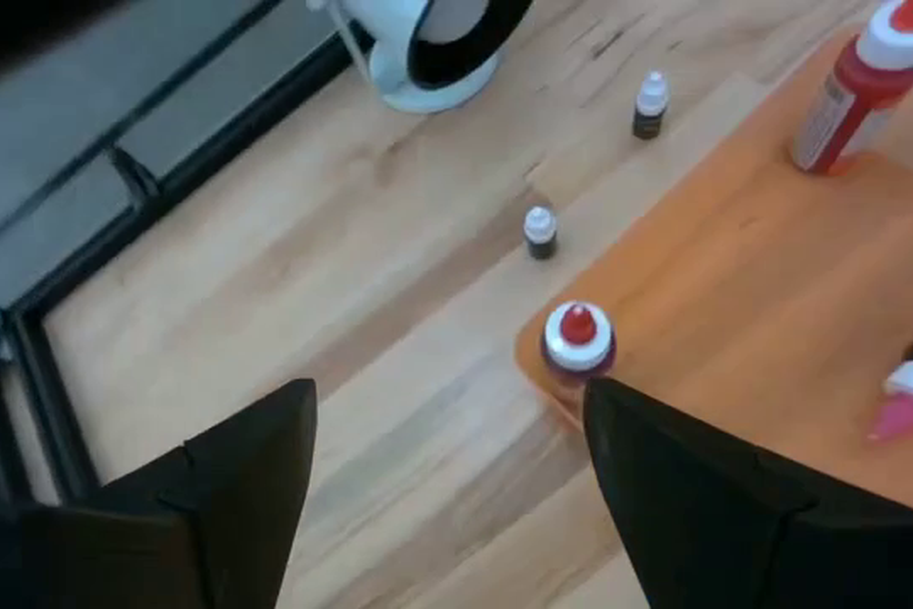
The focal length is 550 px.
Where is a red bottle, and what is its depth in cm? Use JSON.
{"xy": [883, 60], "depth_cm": 24.5}
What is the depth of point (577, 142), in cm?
37.2
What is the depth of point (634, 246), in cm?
33.7
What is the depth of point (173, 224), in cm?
46.7
